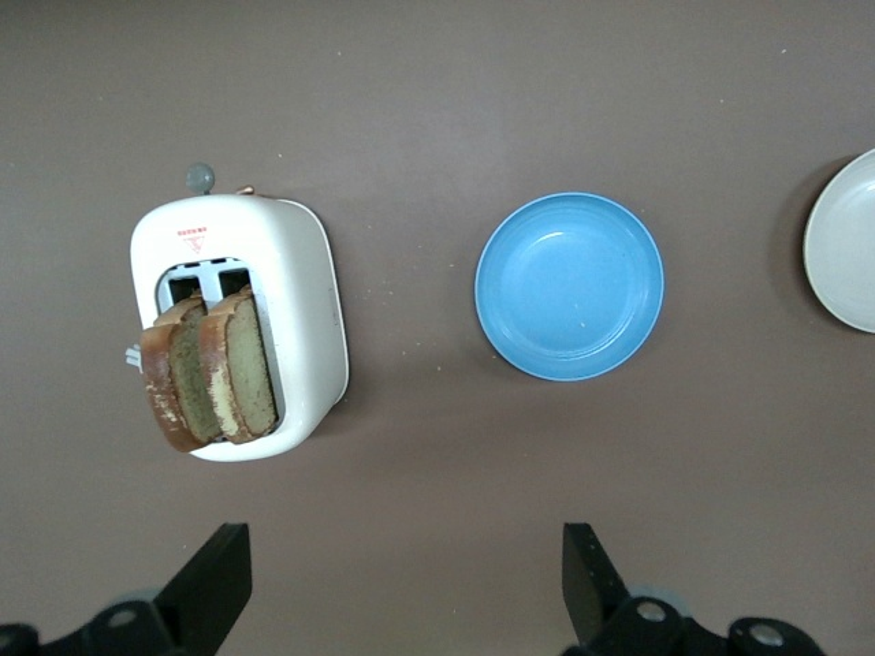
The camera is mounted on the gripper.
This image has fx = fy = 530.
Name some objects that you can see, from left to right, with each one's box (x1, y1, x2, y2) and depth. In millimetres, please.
1. white toaster: [131, 194, 349, 462]; 416 mm
2. bread slice: [141, 294, 220, 451]; 370 mm
3. bread slice: [200, 286, 278, 444]; 376 mm
4. blue plate: [474, 193, 664, 381]; 573 mm
5. white plate: [804, 150, 875, 332]; 557 mm

